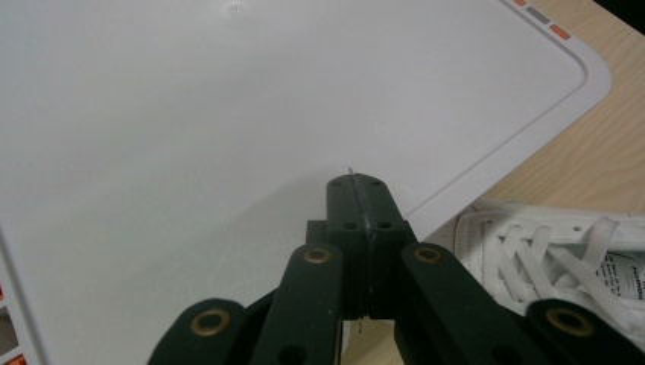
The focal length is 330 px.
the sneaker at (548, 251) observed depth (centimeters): 28.0
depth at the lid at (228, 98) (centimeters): 14.9
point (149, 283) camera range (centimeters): 11.6
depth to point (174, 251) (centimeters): 12.1
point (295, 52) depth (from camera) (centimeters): 15.7
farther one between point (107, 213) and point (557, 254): point (557, 254)
